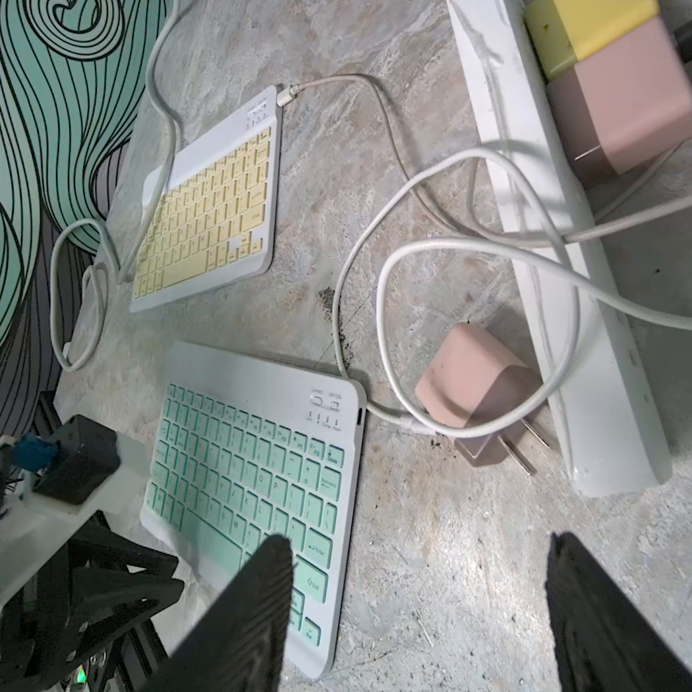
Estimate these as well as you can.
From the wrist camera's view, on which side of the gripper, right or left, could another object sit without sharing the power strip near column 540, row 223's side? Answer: left
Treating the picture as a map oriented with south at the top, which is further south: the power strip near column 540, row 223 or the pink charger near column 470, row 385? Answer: the power strip
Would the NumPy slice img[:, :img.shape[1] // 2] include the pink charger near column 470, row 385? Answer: no
